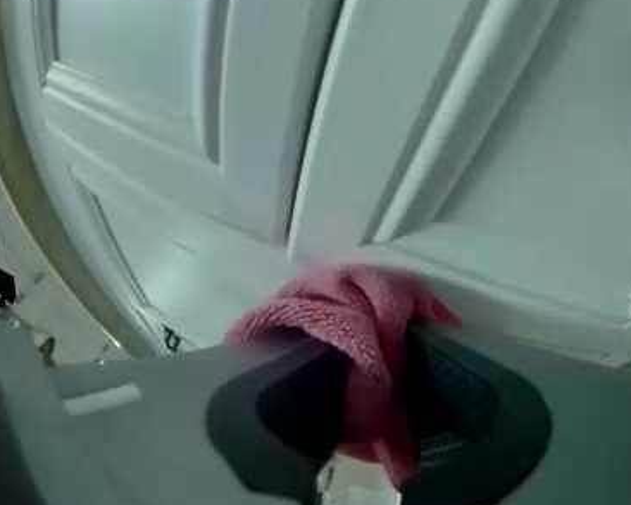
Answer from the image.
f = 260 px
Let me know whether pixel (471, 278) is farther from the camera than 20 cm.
No.
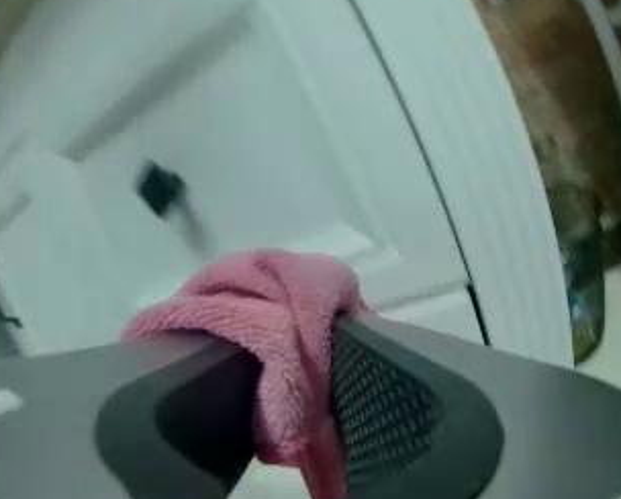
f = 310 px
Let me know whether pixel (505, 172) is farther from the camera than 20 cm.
No.
